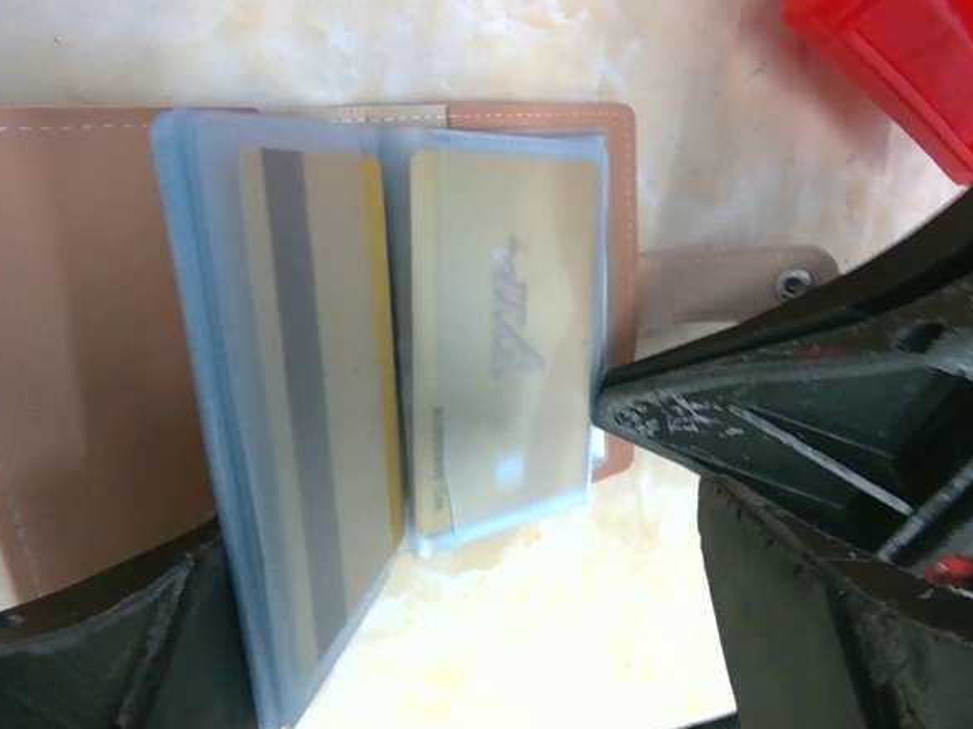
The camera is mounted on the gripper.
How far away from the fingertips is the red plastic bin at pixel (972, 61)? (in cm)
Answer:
18.6 centimeters
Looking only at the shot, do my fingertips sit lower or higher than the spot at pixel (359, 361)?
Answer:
lower
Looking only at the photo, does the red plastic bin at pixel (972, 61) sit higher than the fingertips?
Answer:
yes
